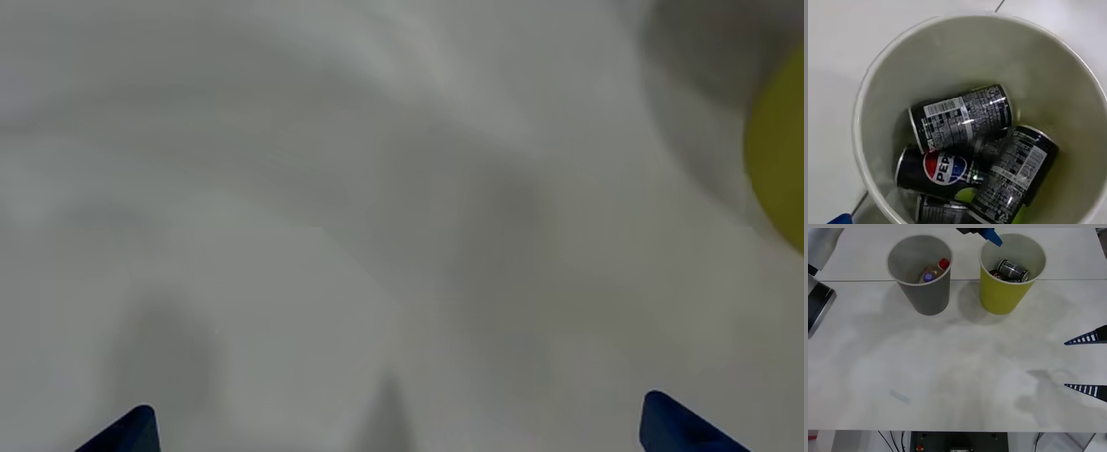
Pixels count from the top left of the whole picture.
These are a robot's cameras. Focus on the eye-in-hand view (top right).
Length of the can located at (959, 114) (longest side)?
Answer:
10.6 cm
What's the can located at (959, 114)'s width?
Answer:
5.1 cm
